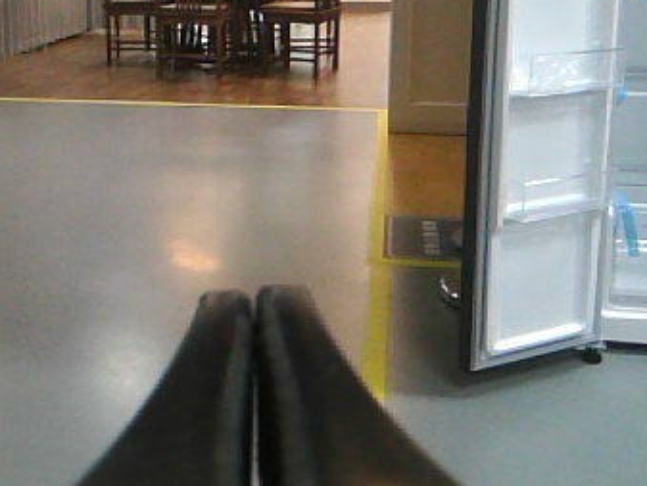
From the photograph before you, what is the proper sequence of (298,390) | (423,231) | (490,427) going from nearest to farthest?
(298,390), (490,427), (423,231)

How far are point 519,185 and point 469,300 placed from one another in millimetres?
276

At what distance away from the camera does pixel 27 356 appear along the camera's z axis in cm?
233.7

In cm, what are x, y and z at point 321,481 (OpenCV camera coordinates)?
(0.0, 1.8, 7.9)

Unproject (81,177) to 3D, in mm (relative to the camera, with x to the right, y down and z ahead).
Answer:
(-1007, -266, 3914)

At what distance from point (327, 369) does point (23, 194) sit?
3775mm

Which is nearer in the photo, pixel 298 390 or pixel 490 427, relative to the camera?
pixel 298 390

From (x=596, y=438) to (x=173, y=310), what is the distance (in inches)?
44.41

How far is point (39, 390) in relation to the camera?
2176mm

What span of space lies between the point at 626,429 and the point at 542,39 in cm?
81.8

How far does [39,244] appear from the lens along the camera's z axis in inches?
122.81

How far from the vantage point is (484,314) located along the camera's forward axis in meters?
2.156

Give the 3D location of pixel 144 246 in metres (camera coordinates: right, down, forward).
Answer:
(-0.583, 0.015, 3.112)

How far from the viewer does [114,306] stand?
2627 millimetres

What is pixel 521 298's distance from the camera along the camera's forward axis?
2211 mm

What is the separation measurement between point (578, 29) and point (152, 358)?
1245mm

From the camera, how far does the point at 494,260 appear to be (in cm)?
212.4

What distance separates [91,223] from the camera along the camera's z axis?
3.334 m

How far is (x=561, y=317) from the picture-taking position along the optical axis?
2301 mm

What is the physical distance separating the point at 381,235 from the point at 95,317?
1088mm

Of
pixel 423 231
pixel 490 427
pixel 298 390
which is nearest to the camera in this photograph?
pixel 298 390

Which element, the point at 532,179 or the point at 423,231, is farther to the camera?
the point at 423,231

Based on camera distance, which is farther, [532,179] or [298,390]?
[532,179]
